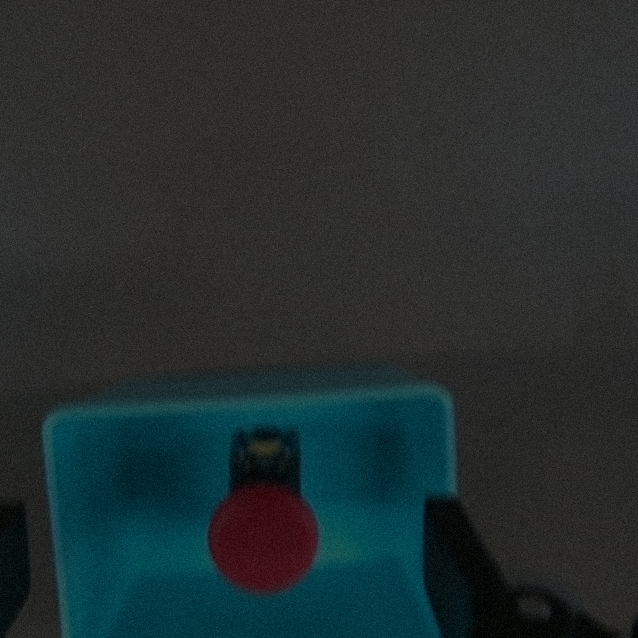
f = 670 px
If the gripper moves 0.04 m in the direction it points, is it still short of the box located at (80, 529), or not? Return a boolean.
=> true
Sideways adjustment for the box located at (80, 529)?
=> 0.062 m to the left, more or less.
